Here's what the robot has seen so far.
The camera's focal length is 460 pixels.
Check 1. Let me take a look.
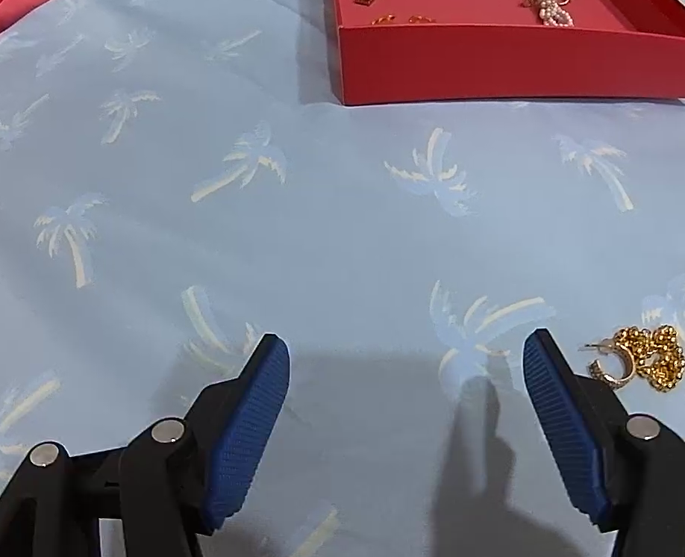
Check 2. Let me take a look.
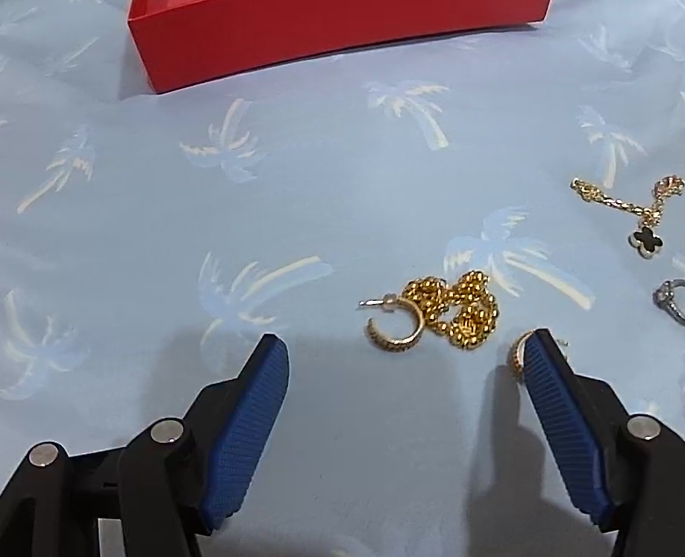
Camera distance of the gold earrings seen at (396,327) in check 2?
approximately 14.1 centimetres
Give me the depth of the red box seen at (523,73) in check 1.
approximately 21.3 centimetres
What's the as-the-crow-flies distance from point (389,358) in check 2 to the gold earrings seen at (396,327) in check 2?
approximately 1.1 centimetres
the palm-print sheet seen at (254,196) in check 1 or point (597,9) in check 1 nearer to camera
the palm-print sheet seen at (254,196) in check 1
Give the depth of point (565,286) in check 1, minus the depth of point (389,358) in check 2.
2.4 centimetres
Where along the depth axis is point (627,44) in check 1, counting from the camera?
approximately 19.2 centimetres
